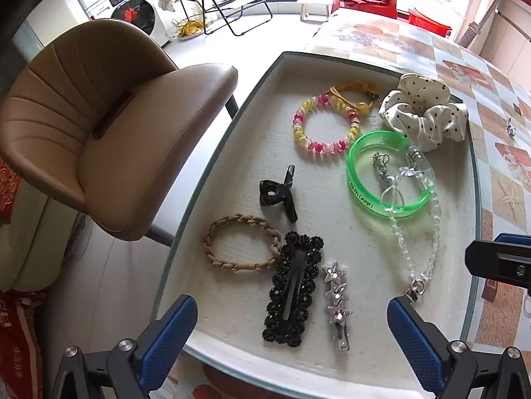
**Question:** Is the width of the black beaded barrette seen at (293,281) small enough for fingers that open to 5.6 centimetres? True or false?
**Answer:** true

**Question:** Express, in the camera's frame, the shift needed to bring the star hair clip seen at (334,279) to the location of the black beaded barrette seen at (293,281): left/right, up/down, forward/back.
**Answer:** left 2.9 centimetres, down 0.0 centimetres, back 0.2 centimetres

